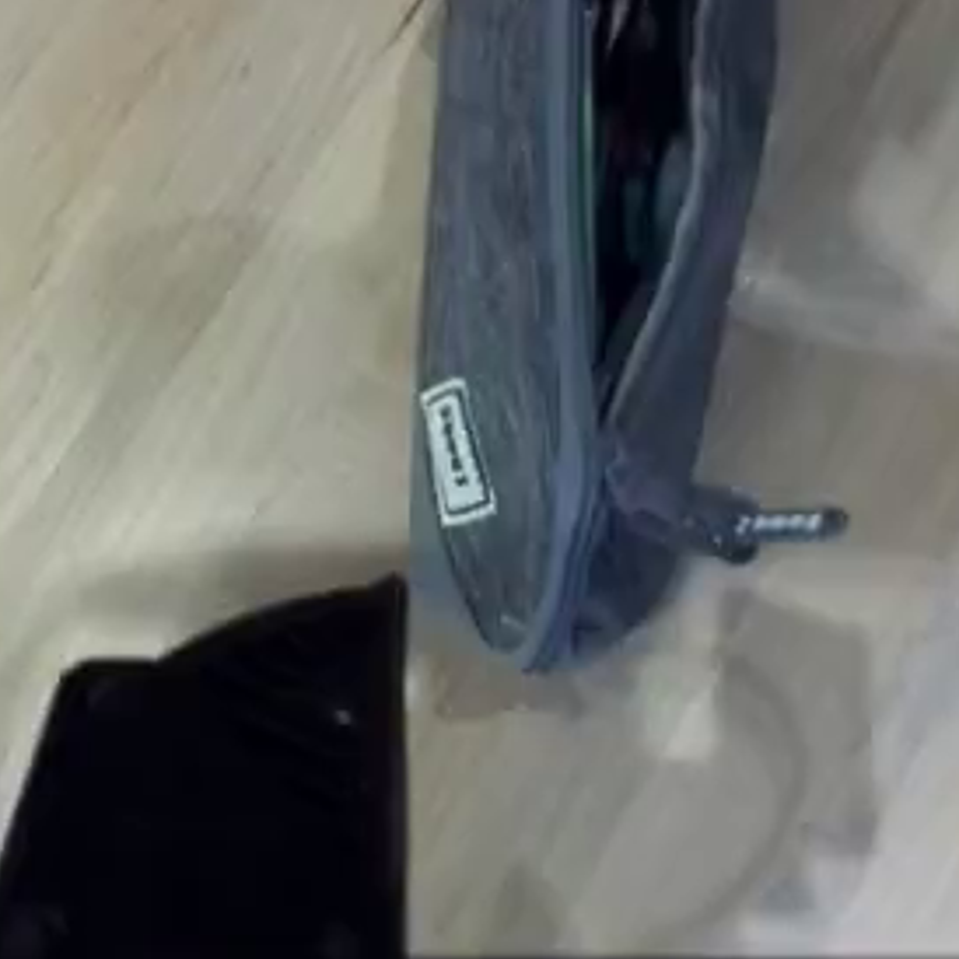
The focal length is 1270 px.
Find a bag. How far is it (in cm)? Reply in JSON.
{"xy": [614, 341], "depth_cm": 30.4}
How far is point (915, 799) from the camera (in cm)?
37.4
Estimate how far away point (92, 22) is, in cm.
39.9
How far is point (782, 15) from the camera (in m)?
0.406
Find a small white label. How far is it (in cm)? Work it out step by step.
Pixel: (449, 442)
Opposite edges: (436, 387), (470, 523)
Apparent size = √((470 - 436)² + (523 - 387)²) = 140 px
Physical size ≈ 3.8 cm
Distance from the camera = focal length × physical size / apparent size = 1270 × 3.8 / 140 = 34.5 cm
